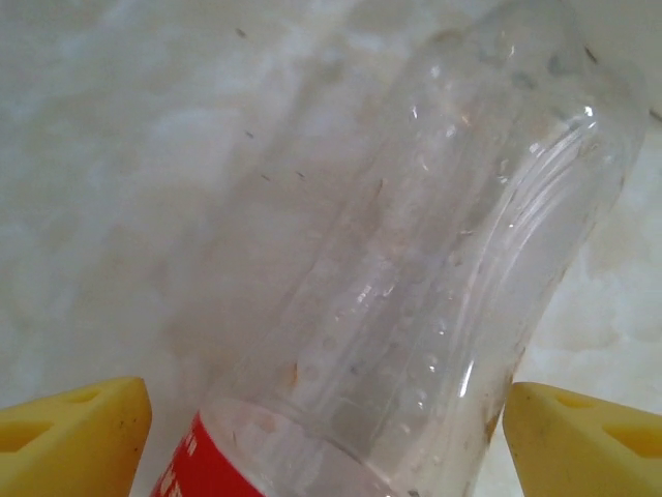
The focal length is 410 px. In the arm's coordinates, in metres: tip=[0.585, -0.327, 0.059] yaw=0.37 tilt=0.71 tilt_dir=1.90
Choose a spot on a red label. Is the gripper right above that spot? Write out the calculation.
Red label: at (199, 471)
Going straight down, the gripper lands at: (324, 391)
Error right in the image ≈ -0.025 m
Error up in the image ≈ -0.012 m
Image right, in the arm's axes = (cos(yaw), sin(yaw)) = (cos(0.37), sin(0.37)) = (0.932, 0.362)
Image up, in the arm's axes = (-sin(yaw), cos(yaw)) = (-0.362, 0.932)
Move = error right × image right + error up × image up = -0.025 × (0.932, 0.362) + (-0.012) × (-0.362, 0.932) = (-0.019, -0.020) m
Goal = tip + move = (0.585, -0.327) + (-0.019, -0.020) = (0.566, -0.347) m
Distance to move = √((-0.019)² + (-0.020)²) = 0.028 m
Lined up (within 0.02 m)? 0.028 ≥ 0.02, so no
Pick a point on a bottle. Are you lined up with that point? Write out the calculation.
Bottle: at (368, 393)
Going straight down, the gripper lands at: (324, 391)
Error right in the image ≈ 0.014 m
Error up in the image ≈ -0.001 m
Image right, in the arm's axes = (cos(yaw), sin(yaw)) = (cos(0.37), sin(0.37)) = (0.932, 0.362)
Image up, in the arm's axes = (-sin(yaw), cos(yaw)) = (-0.362, 0.932)
Move = error right × image right + error up × image up = 0.014 × (0.932, 0.362) + (-0.001) × (-0.362, 0.932) = (0.013, 0.004) m
Goal = tip + move = (0.585, -0.327) + (0.013, 0.004) = (0.598, -0.323) m
Distance to move = √(0.013² + 0.004²) = 0.014 m
Lined up (within 0.02 m)? 0.014 < 0.02, so yes
